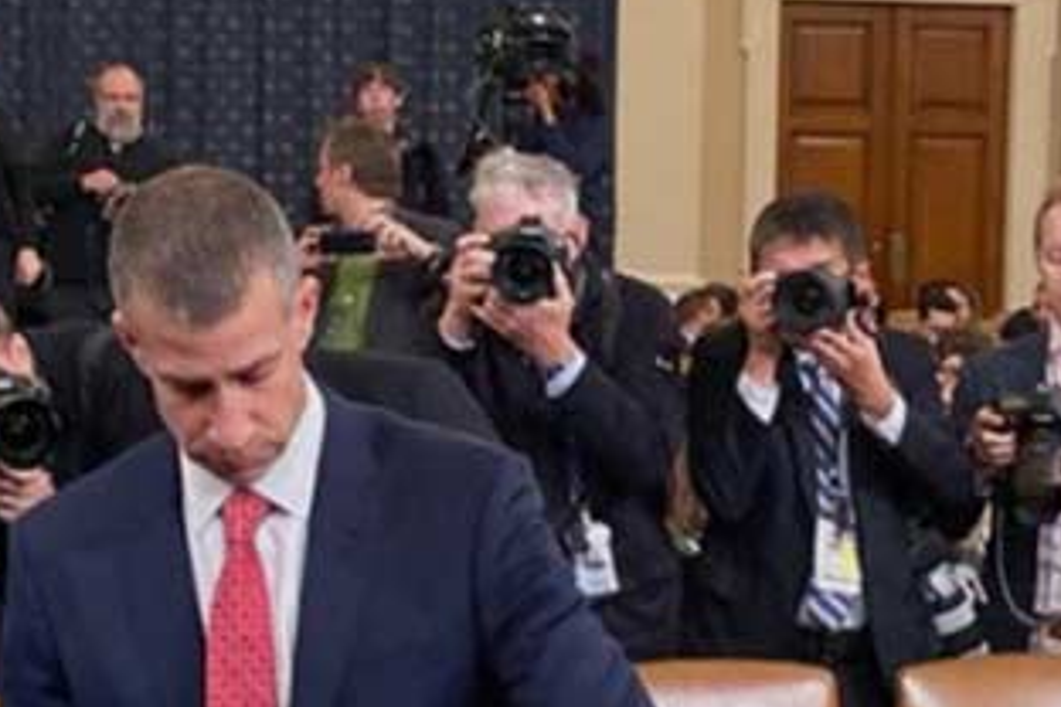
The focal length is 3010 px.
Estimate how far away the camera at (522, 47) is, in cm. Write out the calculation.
Opposite edges: (479, 48), (578, 48)
Actual size: about 25.2 cm
Apparent size = 578 - 479 = 99 px
Distance from the camera = focal length * actual size / apparent size = 3010 * 25.2 / 99 = 766.2 cm
